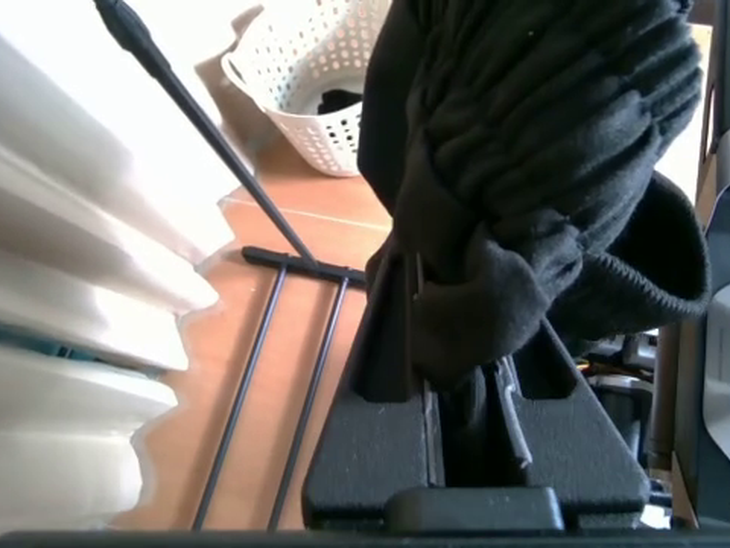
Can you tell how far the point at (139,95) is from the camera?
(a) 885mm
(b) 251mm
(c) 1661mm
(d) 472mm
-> a
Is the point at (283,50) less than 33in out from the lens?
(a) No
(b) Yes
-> a
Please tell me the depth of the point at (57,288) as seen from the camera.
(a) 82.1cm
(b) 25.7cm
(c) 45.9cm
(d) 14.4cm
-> a
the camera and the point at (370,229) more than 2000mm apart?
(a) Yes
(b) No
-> b
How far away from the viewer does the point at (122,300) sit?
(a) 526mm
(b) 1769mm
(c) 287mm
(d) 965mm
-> d
